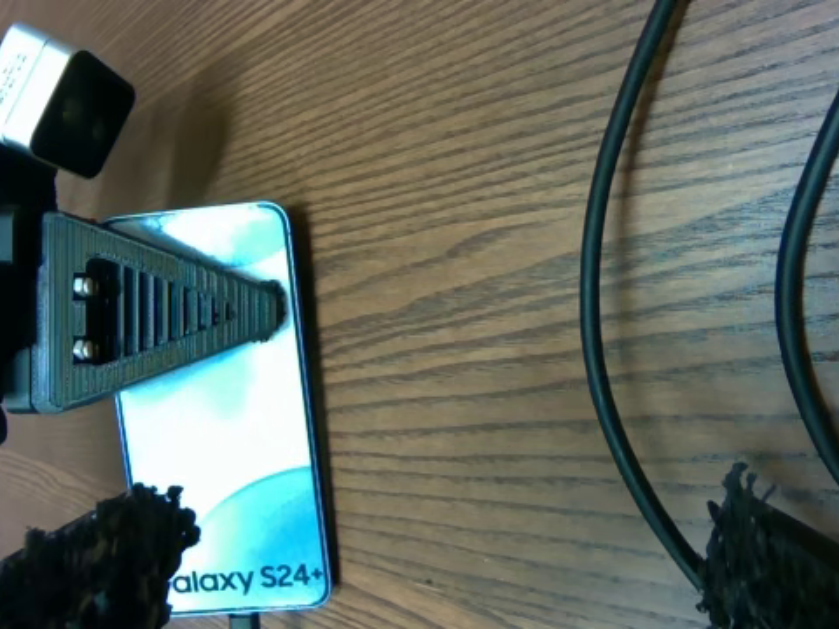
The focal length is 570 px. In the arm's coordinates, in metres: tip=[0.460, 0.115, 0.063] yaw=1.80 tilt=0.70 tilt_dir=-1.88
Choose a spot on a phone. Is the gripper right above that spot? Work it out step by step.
Phone: pixel (219, 434)
Spot straight below the gripper: (596, 429)
Offset right in the picture ≈ -0.141 m
Offset up in the picture ≈ -0.024 m
Picture right, in the arm's axes = (cos(yaw), sin(yaw)) = (cos(1.80), sin(1.80)) = (-0.227, 0.974)
Picture up, in the arm's axes = (-sin(yaw), cos(yaw)) = (-0.974, -0.227)
Move = offset right × picture right + offset up × picture up = -0.141 × (-0.227, 0.974) + (-0.024) × (-0.974, -0.227) = (0.055, -0.132) m
New position = tip + move = (0.460, 0.115) + (0.055, -0.132) = (0.515, -0.017) m
Length of the move = √(0.055² + (-0.132)²) = 0.143 m
Lined up (within 0.02 m)? 0.143 ≥ 0.02, so no
